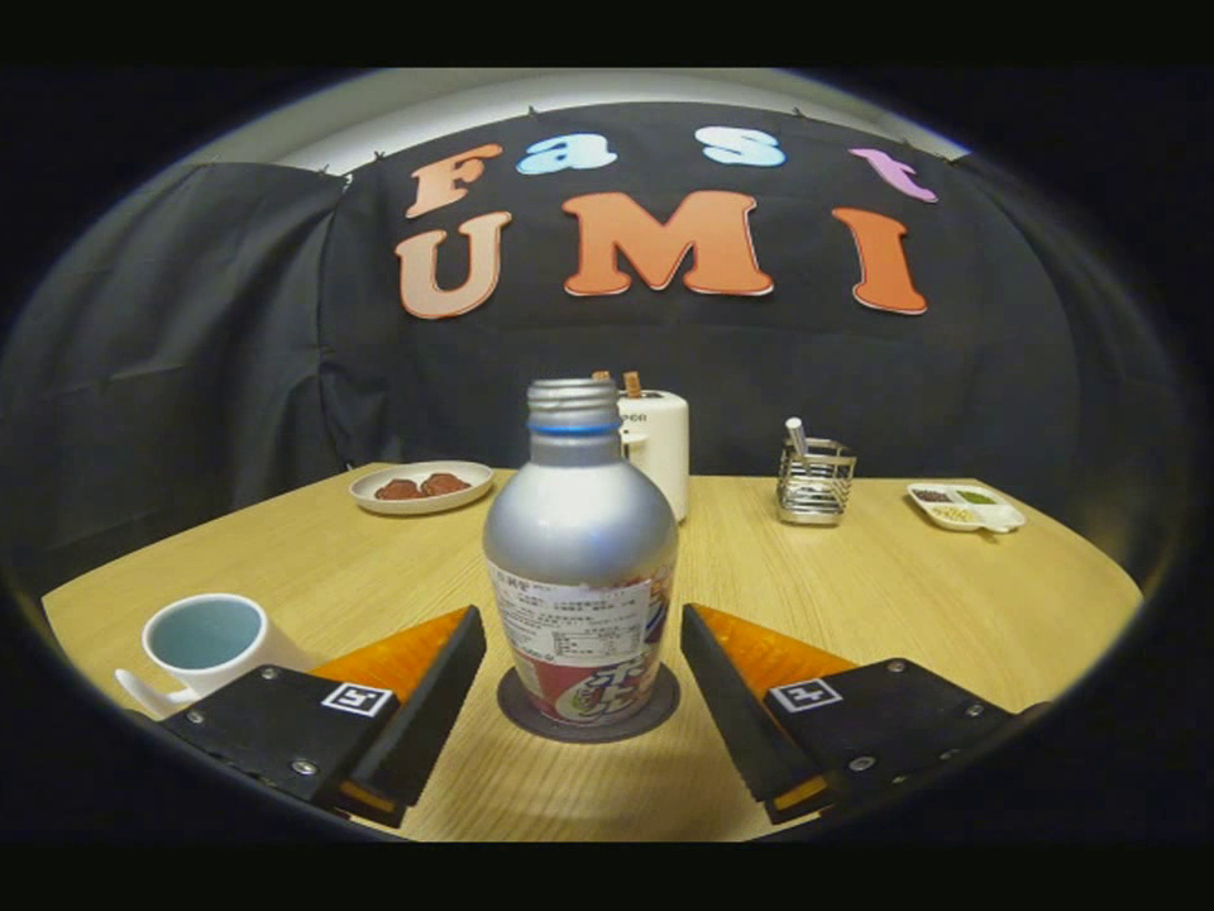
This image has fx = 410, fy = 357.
- open gripper how much for the silver metal bottle seen at (581, 557)?
- approx. 6.7 centimeters
- Which is further off, the dark round coaster seen at (588, 733) or the wooden table seen at (888, 595)?
- the wooden table
